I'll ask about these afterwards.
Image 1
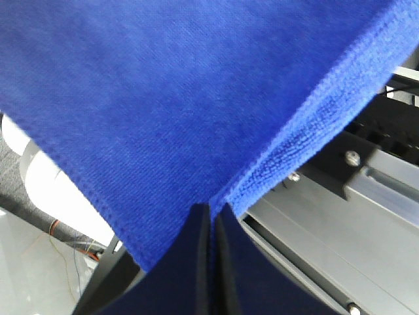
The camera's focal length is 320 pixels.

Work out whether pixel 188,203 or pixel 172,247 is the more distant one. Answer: pixel 188,203
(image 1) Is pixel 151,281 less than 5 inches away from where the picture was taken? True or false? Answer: true
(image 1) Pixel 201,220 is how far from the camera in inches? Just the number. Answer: 4.0
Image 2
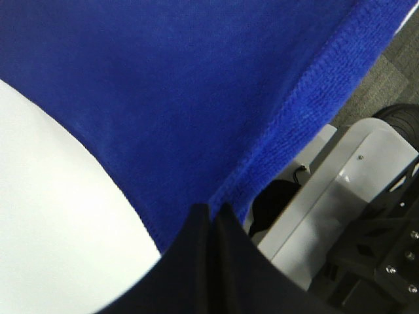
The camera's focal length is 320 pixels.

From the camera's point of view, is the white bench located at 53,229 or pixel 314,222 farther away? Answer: pixel 314,222
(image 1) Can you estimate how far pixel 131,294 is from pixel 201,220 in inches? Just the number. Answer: 1.5
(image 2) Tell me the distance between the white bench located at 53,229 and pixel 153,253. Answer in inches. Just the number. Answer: 4.2
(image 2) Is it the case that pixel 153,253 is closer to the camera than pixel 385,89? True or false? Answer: true
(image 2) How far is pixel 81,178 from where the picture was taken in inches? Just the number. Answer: 13.4
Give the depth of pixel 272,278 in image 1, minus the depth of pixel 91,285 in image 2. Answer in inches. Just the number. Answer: -10.6
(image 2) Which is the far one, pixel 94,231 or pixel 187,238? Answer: pixel 94,231
